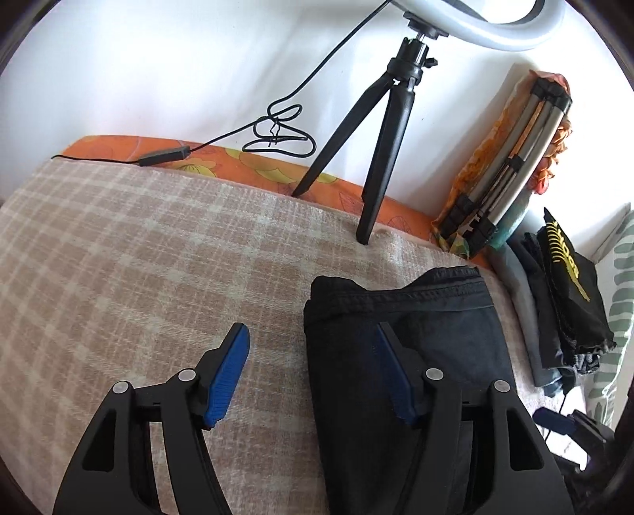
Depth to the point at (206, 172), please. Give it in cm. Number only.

25.0

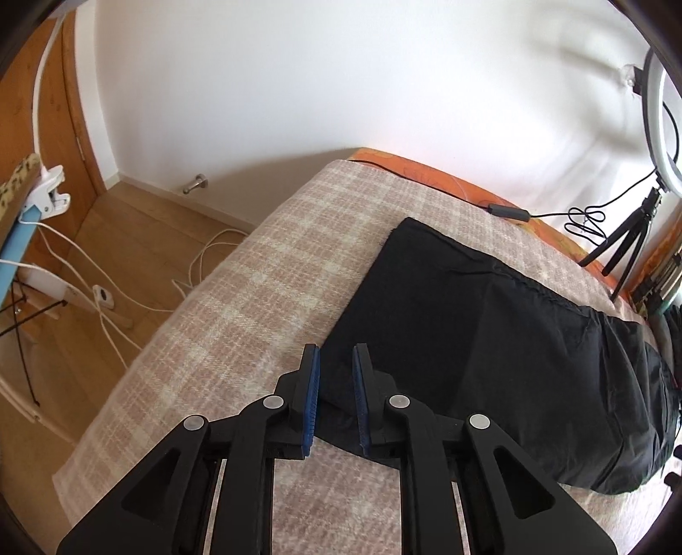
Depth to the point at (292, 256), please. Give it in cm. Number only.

22.7

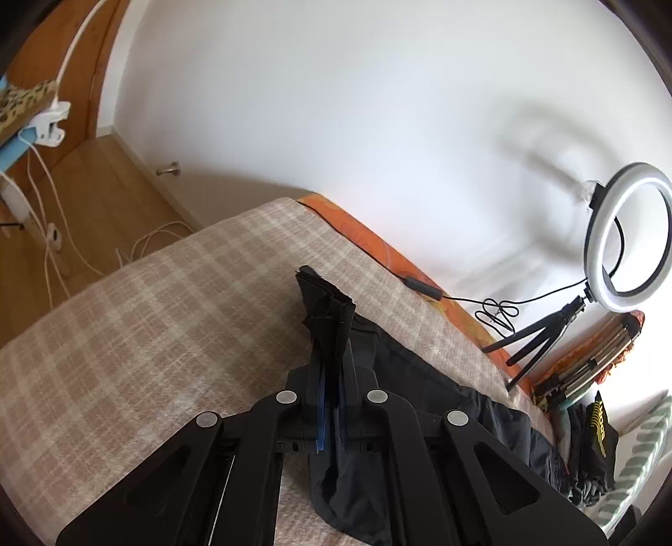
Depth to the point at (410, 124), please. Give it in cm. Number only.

35.5

